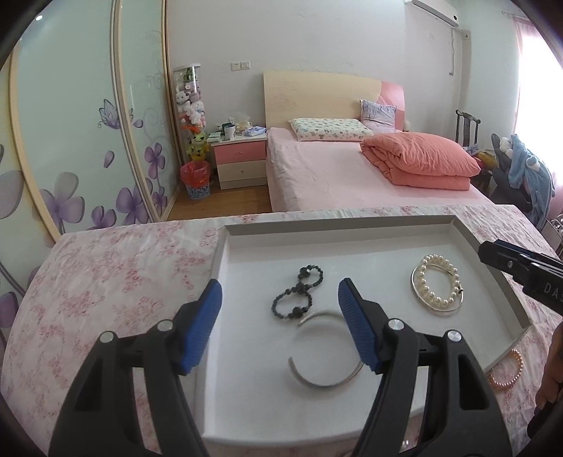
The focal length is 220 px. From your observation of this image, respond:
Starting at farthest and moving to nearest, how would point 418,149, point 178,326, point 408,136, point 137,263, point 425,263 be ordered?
1. point 408,136
2. point 418,149
3. point 137,263
4. point 425,263
5. point 178,326

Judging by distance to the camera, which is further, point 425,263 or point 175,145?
point 175,145

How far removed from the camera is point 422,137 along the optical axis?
1012 mm

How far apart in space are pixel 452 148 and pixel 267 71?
1.646 metres

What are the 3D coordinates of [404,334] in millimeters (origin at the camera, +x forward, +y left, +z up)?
(65, -47, -40)

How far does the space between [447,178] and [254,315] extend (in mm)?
1329

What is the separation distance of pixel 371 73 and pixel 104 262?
247.1 cm

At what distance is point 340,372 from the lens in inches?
5.44

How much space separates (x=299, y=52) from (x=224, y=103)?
0.871m

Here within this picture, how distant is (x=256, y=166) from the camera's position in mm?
1808

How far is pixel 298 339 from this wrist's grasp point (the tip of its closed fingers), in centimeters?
6.8

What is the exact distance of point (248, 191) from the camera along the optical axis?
1.857 m

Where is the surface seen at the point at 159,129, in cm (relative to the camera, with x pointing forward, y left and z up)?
(145.1, 100.4, 82.6)

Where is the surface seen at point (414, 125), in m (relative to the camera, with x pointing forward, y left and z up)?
(2.022, -1.612, 1.253)

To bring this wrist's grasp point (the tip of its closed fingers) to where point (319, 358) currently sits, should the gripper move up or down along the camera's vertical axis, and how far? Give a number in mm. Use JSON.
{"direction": "down", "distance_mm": 69}

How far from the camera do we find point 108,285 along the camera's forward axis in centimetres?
20.1

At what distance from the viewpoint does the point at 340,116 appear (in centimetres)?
185.0

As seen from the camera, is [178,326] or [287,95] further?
[287,95]

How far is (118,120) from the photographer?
0.885 meters

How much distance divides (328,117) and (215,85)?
111.7 cm

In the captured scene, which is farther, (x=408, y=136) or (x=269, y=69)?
(x=269, y=69)

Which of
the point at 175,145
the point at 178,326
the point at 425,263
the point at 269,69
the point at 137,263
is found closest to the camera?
the point at 178,326

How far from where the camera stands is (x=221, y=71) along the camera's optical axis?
153.1 centimetres

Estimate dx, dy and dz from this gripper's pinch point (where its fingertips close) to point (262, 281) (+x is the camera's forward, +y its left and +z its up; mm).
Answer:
(82, 18, -18)

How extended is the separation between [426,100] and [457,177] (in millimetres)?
1644

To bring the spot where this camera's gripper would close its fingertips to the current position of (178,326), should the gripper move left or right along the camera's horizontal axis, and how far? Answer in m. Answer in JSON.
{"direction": "left", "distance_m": 0.040}

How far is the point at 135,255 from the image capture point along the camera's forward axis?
0.805 feet
